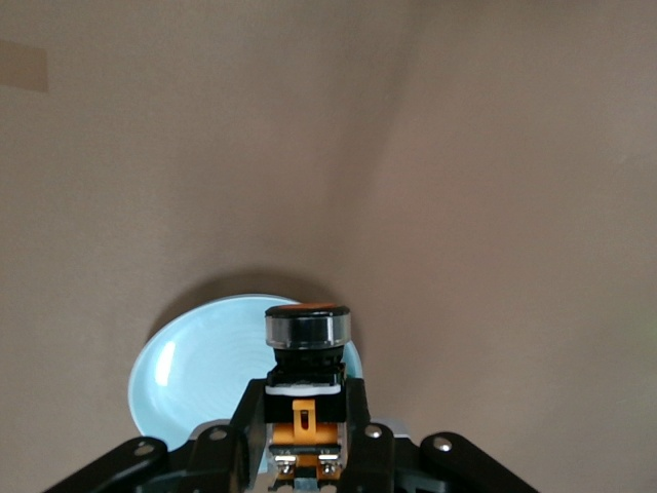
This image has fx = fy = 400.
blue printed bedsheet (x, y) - Blue printed bedsheet not found
distance camera to the blue plate at pixel 196,370 - 32.5 centimeters
